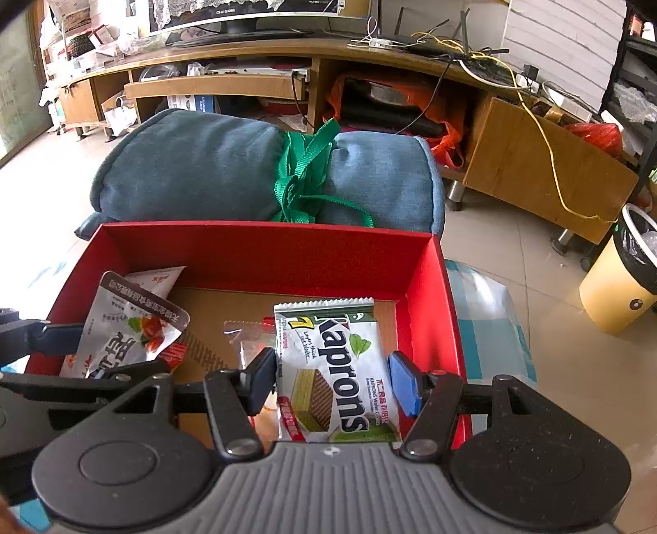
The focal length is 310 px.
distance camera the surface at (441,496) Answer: 1.6 inches
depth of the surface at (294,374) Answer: 5.1 inches
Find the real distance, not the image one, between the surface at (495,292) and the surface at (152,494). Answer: 11.5 inches
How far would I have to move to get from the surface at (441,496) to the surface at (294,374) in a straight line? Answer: 3.7 inches
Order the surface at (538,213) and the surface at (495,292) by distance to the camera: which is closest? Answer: the surface at (495,292)
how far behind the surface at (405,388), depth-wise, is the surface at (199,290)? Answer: 5.5 inches
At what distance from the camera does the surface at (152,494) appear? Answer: 1.4 inches
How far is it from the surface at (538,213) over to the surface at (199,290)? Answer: 28.8 inches
